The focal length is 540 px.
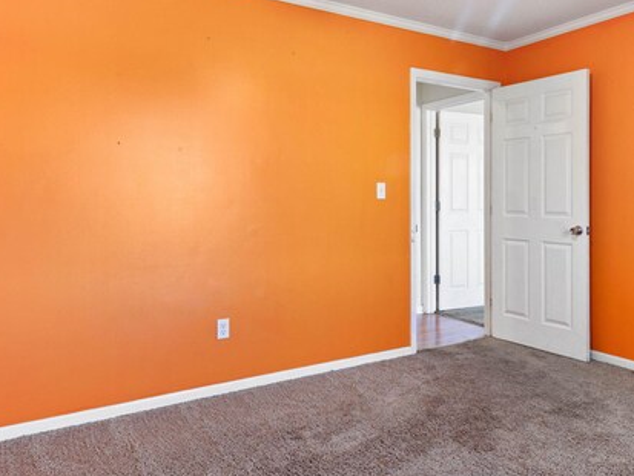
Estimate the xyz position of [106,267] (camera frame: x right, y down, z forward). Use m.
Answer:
(-1.09, 0.16, 2.88)

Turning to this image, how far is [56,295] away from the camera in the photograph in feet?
9.08

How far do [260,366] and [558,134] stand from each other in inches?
103

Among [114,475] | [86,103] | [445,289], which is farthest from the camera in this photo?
[445,289]

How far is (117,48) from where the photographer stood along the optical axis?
9.50 feet

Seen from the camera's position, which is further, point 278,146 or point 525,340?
point 525,340

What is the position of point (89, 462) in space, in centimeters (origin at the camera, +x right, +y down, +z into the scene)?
(-98, 98, 240)

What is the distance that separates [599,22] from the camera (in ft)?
11.8

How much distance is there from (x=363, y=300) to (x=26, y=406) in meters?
2.04

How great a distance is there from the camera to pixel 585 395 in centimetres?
303

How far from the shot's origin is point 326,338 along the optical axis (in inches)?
141

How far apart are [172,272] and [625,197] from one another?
9.64ft

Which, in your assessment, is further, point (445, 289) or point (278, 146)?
point (445, 289)

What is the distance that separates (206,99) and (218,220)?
697 mm

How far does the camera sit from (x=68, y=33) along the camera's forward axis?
9.11 ft

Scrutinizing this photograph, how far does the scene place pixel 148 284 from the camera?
2.99 m

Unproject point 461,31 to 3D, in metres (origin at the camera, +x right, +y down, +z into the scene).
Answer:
(1.09, -1.55, 4.00)

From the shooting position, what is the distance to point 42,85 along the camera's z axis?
8.94ft

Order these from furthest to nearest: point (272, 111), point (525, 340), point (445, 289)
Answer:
point (445, 289)
point (525, 340)
point (272, 111)

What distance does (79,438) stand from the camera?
264 centimetres

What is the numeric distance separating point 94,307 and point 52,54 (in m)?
1.28

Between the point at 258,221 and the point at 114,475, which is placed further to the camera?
the point at 258,221

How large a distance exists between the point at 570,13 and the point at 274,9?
78.8 inches
